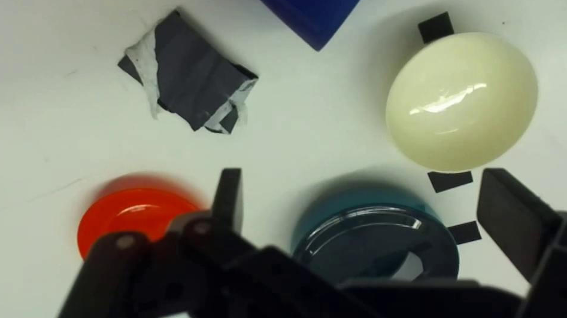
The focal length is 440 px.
Can you estimate how wide the cream bowl at (463, 101) actually is, in millimetres?
around 82 mm
How far away from the viewer does the lidded teal pan at (379, 245) sit, in millimetres?
around 287 mm
Please tell me the depth of the cream bowl at (463, 101) as seen from the camera. Give it in millimetres.
around 258 mm
From the red dish at (137, 218), how far is the cream bowl at (463, 101), in millimetres?
around 221 mm
